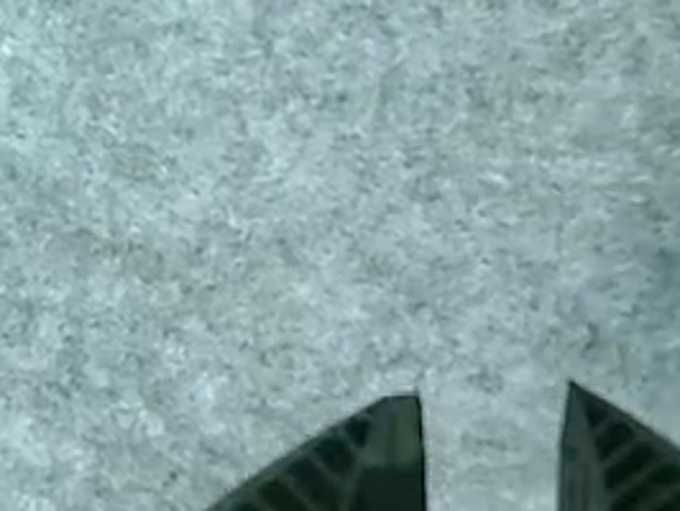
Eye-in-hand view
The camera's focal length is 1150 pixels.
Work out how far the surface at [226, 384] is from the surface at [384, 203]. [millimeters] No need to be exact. 40 millimeters.
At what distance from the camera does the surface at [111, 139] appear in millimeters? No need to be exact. 186 millimeters.
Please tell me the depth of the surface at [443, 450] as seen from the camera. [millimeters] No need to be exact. 169 millimeters.
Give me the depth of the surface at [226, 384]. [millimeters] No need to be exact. 184 millimeters.
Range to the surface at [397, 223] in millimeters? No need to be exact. 167 millimeters.
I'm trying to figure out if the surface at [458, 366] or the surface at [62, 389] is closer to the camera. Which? The surface at [458, 366].
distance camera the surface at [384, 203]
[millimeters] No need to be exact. 167 millimeters.
